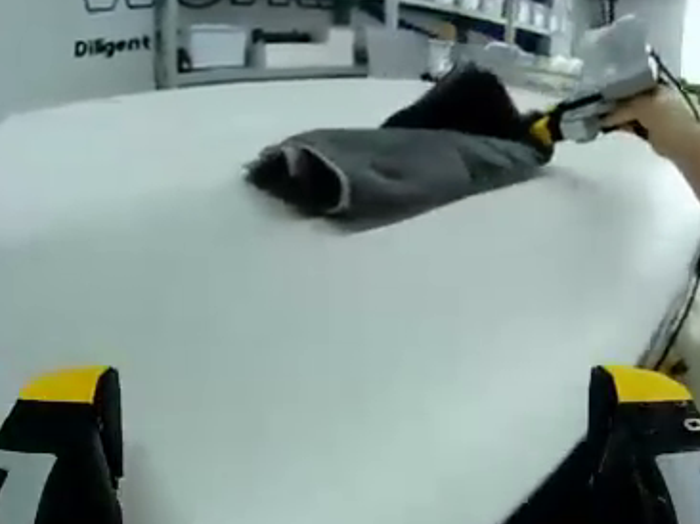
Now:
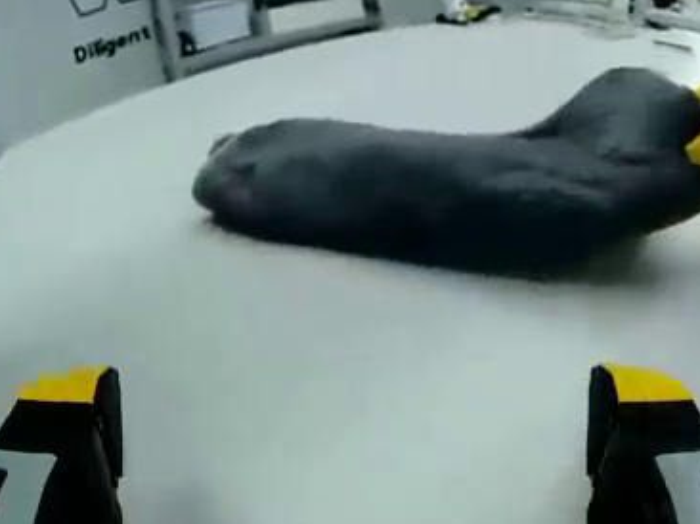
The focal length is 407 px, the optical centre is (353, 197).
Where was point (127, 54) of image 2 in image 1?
[124, 58]
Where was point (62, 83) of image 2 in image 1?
[57, 72]
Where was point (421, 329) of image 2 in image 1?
[406, 242]
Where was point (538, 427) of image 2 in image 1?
[490, 295]
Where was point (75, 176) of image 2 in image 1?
[95, 139]
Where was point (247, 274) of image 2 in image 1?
[272, 205]
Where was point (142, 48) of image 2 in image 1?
[140, 56]
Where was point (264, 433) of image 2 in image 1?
[294, 283]
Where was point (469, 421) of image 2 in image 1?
[442, 287]
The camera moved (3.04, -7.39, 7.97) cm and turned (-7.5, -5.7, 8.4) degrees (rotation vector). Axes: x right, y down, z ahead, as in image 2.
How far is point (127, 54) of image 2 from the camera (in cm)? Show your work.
Match in image 1: (124, 58)
Lens distortion: too large to triangulate
Depth ~ 220.9 cm
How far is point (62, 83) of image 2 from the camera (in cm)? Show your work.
Match in image 1: (57, 72)
Lens distortion: too large to triangulate
Depth ~ 199.4 cm
